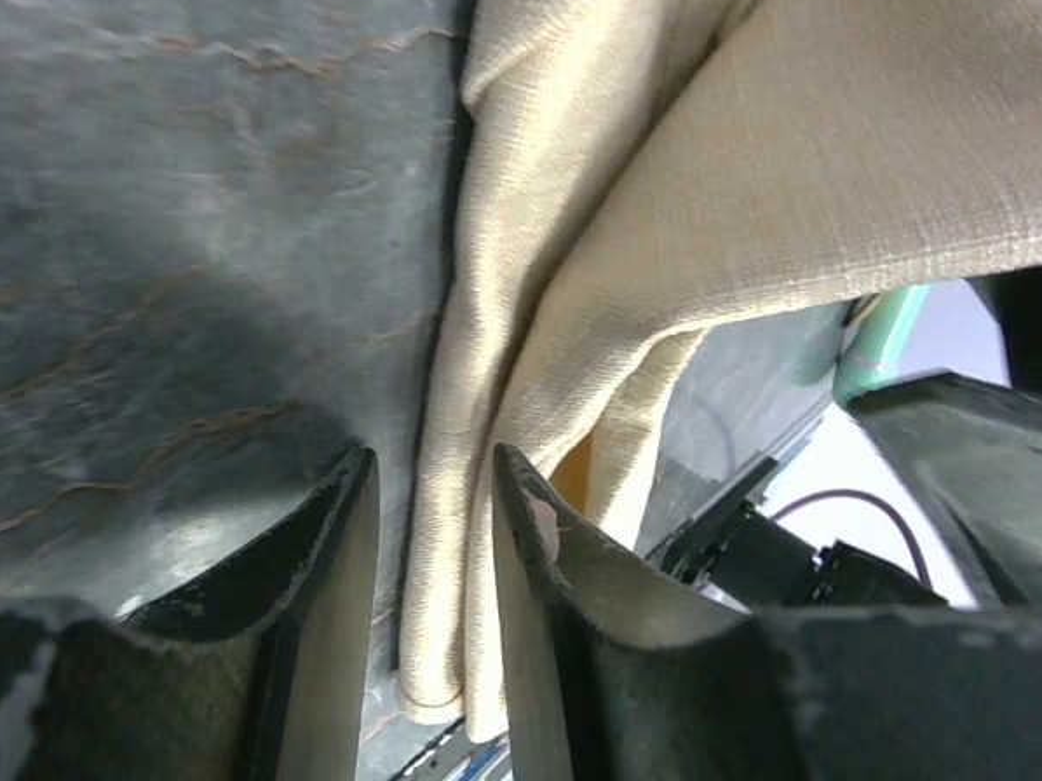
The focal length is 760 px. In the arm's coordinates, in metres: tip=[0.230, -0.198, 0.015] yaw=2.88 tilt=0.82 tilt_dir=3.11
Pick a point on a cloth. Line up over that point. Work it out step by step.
Cloth: at (908, 136)
Going straight down, the gripper lands at: (394, 433)
Offset right in the picture ≈ 0.051 m
Offset up in the picture ≈ 0.065 m
Picture right, in the arm's axes = (cos(yaw), sin(yaw)) = (cos(2.88), sin(2.88)) = (-0.966, 0.259)
Picture up, in the arm's axes = (-sin(yaw), cos(yaw)) = (-0.259, -0.966)
Move = offset right * picture right + offset up * picture up = 0.051 * (-0.966, 0.259) + 0.065 * (-0.259, -0.966) = (-0.066, -0.050) m
Goal = tip + move = (0.230, -0.198) + (-0.066, -0.050) = (0.164, -0.248) m
Distance to move = sqrt((-0.066)^2 + (-0.050)^2) = 0.083 m
Lined up before the move (within 0.02 m)? 0.083 >= 0.02, so no
